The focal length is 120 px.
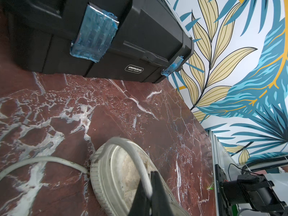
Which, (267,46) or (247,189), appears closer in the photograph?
(247,189)

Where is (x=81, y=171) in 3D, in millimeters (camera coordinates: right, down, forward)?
(-91, 87, 181)

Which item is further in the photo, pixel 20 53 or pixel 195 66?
pixel 195 66

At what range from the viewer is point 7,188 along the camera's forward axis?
0.437 ft

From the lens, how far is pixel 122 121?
27.9 centimetres

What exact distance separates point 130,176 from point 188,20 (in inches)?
23.38

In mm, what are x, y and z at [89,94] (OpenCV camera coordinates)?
(-111, -25, 251)

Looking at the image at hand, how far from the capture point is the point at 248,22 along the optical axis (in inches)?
17.09

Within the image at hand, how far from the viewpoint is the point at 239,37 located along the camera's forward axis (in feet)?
1.517

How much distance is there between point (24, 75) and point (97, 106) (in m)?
0.114

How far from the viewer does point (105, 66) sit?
256mm

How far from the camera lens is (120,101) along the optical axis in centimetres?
30.3

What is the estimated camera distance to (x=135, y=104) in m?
0.336

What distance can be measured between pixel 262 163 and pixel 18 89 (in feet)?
3.273

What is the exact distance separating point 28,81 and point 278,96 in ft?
2.641

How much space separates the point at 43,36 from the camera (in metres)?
0.152

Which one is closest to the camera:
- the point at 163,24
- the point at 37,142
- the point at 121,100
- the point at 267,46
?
the point at 37,142

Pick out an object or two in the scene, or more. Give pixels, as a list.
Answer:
- beige lace (137, 155)
